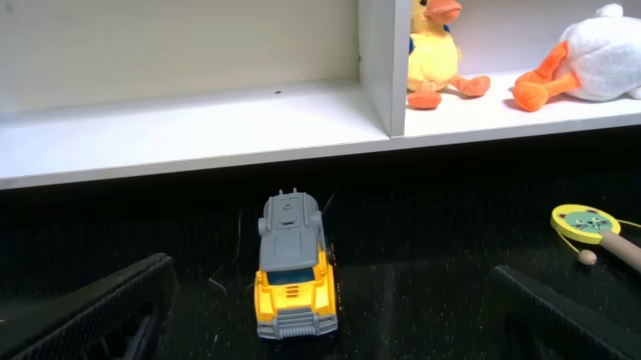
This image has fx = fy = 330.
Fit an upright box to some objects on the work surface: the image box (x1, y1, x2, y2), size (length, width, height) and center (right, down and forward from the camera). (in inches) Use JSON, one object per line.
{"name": "yellow gray toy truck", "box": [254, 189, 338, 340], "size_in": [3.8, 2.1, 2.8], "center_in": [-0.7, 2.8, 9.8]}

